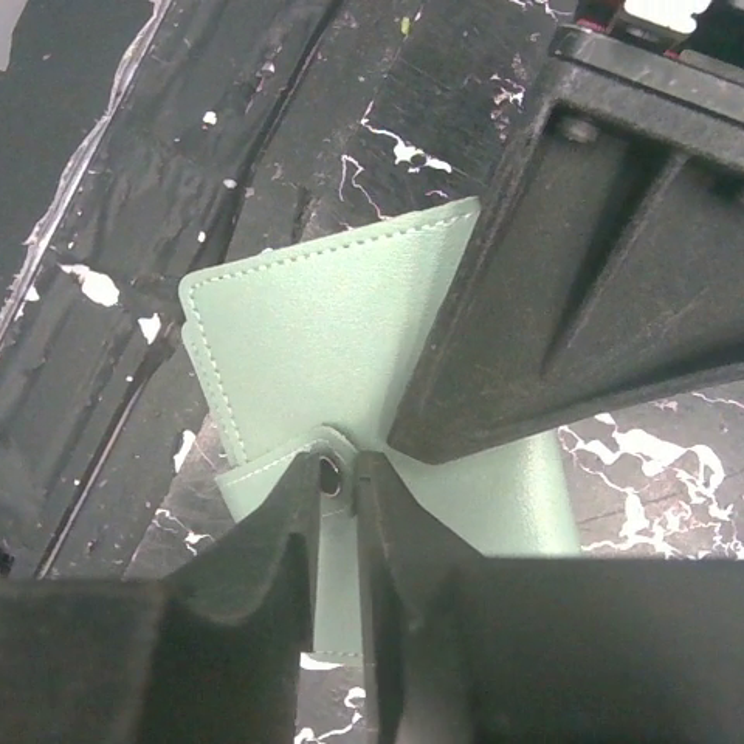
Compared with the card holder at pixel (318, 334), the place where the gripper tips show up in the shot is lower.
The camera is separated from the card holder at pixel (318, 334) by 14.6 cm.
